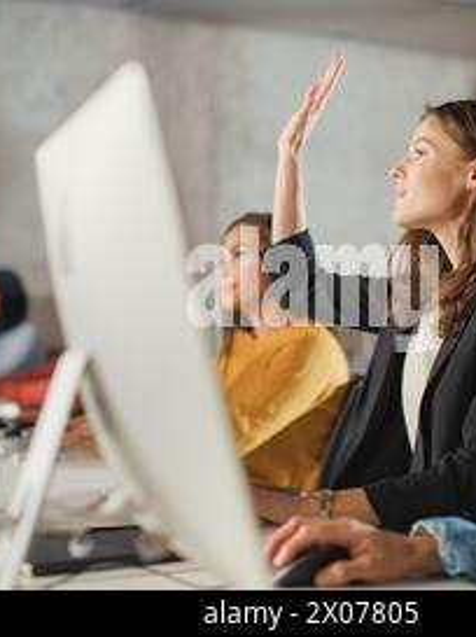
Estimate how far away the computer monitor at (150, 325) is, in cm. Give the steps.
Endpoints: (117, 68), (245, 588)
Real span ≈ 36.5 cm
Span in pixels = √((245 - 117)² + (588 - 68)²) = 536 px
Focal length ≈ 1150 px
Distance from the camera = focal length · real span / span in pixels = 1150 · 36.5 / 536 = 78.3 cm
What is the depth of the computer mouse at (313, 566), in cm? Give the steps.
Endpoints: (281, 588), (337, 545)
Real span ≈ 6.9 cm
Span in pixels = √((337 - 281)² + (588 - 545)²) = 71 px
Distance from the camera = focal length · real span / span in pixels = 1150 · 6.9 / 71 = 111.8 cm
